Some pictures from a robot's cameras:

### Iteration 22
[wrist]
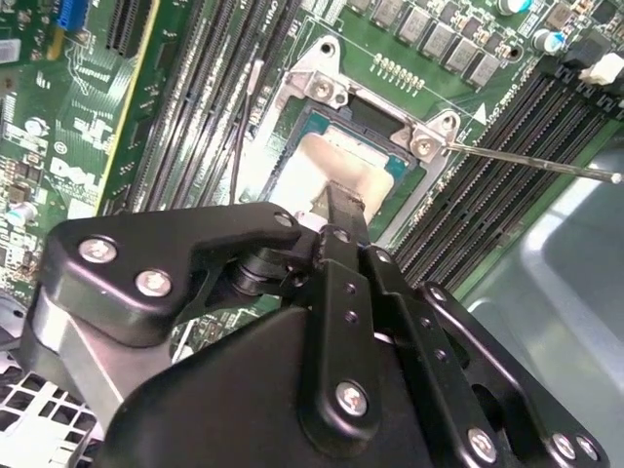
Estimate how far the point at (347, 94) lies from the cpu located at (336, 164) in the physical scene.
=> 28mm.
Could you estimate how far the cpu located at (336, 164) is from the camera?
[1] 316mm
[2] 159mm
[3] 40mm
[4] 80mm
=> [2]
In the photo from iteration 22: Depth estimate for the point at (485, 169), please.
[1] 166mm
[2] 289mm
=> [1]

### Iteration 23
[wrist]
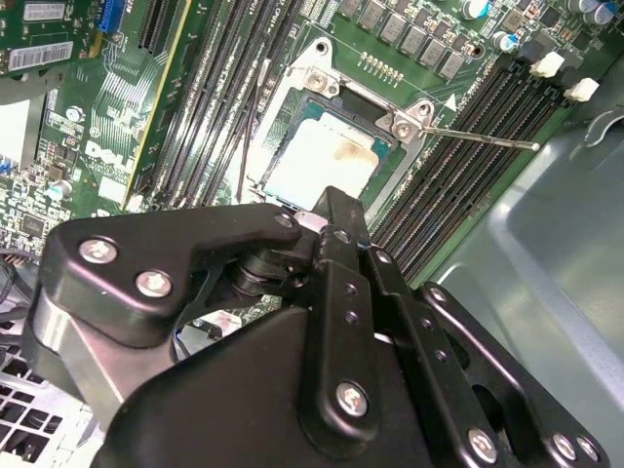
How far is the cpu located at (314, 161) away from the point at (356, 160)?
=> 21mm.
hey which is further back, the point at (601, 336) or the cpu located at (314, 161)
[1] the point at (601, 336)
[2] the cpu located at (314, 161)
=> [2]
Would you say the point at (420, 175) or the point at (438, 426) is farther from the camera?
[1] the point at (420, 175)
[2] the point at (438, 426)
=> [1]
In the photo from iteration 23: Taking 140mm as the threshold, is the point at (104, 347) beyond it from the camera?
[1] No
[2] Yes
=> [1]

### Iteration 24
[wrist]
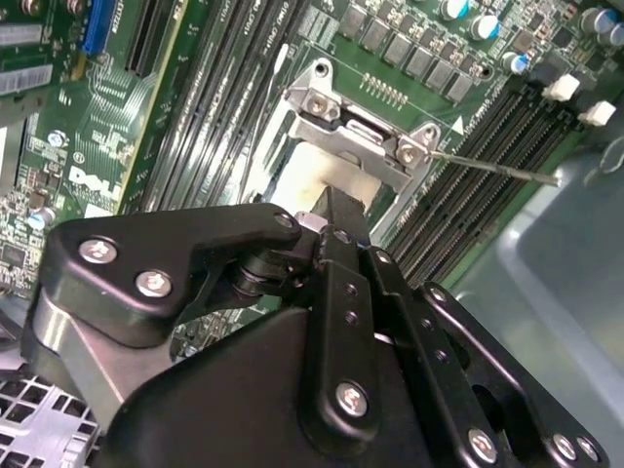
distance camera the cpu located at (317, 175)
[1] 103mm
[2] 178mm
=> [2]
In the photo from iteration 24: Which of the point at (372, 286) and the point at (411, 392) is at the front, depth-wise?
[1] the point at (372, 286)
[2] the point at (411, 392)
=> [2]
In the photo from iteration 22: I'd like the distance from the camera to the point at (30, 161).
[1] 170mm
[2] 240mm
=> [1]

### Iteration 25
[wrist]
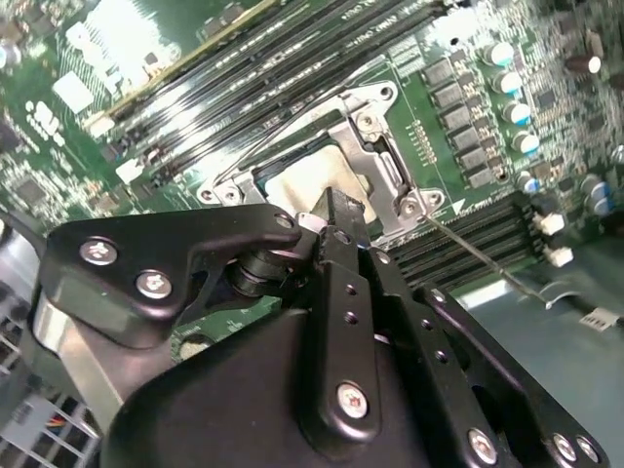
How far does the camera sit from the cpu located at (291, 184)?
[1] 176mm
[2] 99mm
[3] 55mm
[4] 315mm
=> [1]
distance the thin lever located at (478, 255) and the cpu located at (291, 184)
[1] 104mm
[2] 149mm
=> [1]
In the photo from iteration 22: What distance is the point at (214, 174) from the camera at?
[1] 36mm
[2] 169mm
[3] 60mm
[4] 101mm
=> [2]
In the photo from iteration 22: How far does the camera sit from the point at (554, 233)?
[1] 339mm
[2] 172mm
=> [2]
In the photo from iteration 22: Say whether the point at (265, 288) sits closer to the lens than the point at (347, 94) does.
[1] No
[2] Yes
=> [2]
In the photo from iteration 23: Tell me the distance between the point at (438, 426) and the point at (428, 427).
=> 3mm.
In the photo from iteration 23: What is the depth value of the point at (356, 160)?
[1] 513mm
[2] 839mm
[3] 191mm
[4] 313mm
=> [3]
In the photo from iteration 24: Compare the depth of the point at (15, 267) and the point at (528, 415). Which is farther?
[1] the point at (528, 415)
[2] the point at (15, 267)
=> [2]
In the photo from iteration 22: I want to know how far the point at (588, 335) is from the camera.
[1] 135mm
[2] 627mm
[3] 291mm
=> [1]
